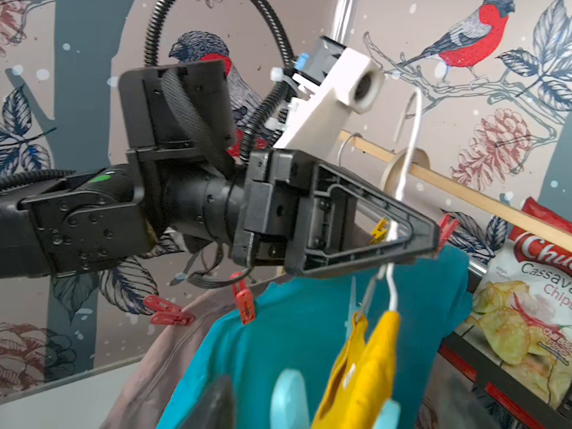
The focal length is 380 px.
State the distance between the gripper fingertips and the clothespin at (170, 313). Measure in cm. Answer in a sentence.
The Euclidean distance from the gripper fingertips to the clothespin at (170, 313) is 35.3 cm.
